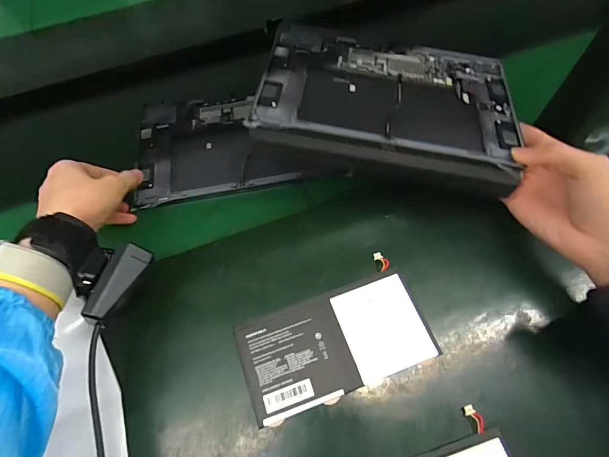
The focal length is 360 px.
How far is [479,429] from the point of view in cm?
29.7

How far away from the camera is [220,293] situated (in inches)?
14.07

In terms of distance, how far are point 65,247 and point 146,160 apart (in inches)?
7.96

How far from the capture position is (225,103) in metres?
0.48

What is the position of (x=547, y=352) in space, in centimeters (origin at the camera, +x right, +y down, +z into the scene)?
(21.8, 11.1, 32.2)

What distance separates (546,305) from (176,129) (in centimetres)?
46.3

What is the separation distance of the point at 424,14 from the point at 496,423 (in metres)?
0.79

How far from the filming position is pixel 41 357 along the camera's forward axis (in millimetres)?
221

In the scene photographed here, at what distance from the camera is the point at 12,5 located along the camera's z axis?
715 mm

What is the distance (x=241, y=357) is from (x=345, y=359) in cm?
9.5

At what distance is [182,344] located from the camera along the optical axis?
1.118 feet

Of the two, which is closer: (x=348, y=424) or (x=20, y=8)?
(x=348, y=424)

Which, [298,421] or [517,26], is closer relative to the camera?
[298,421]

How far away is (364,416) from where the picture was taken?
0.30 m

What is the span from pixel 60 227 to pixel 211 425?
203 mm

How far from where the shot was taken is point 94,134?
1.886 feet

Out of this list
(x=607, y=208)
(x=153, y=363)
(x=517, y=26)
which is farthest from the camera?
(x=517, y=26)

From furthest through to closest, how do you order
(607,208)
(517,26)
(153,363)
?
(517,26) → (153,363) → (607,208)

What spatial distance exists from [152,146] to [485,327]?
1.407ft

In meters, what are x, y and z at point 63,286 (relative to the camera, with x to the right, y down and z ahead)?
(-0.185, 0.045, 0.275)

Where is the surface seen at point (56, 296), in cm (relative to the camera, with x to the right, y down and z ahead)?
(-18.7, 5.1, 26.9)

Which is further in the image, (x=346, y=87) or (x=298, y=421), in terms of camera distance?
(x=346, y=87)

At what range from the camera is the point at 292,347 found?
330mm
